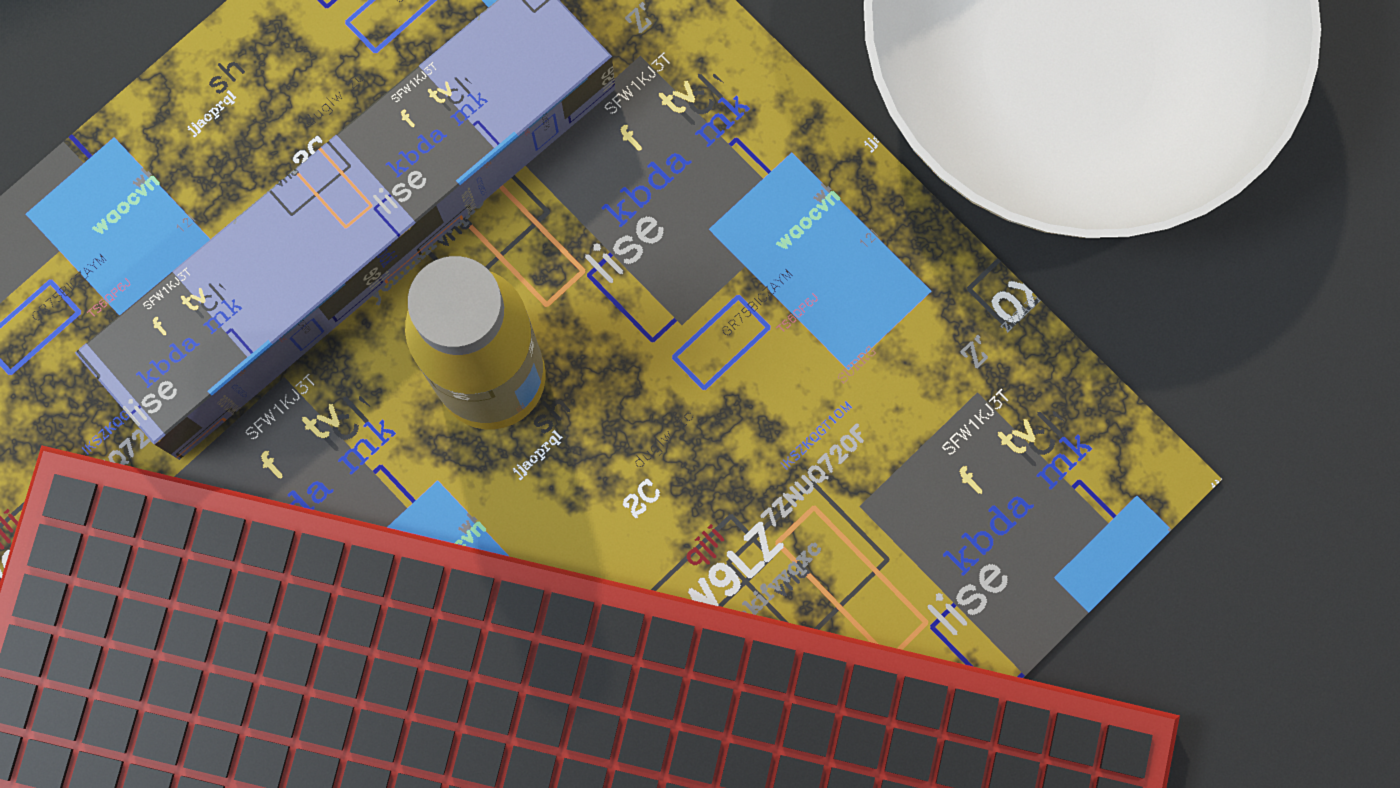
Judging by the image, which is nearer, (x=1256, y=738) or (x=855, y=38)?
(x=1256, y=738)

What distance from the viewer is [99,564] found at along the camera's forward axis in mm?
719

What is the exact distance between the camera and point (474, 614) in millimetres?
717

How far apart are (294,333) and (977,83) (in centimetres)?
28.3

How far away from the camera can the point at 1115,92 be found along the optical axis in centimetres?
77.3

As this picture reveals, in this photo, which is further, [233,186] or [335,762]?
[233,186]

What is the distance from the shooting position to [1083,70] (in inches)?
30.50

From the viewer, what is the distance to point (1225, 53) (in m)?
0.767

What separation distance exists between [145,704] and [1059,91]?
42.0 centimetres

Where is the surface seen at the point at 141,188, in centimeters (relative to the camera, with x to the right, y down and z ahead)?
(-21.8, -8.0, 76.3)

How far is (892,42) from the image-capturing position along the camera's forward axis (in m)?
0.753

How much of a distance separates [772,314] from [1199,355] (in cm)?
16.6

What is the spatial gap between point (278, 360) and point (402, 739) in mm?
149

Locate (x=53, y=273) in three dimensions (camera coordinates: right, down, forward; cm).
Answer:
(-25.0, -4.7, 75.7)

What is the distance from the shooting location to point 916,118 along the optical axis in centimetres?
74.9

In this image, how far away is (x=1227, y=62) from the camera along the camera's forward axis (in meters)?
0.766

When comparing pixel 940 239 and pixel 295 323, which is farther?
pixel 940 239
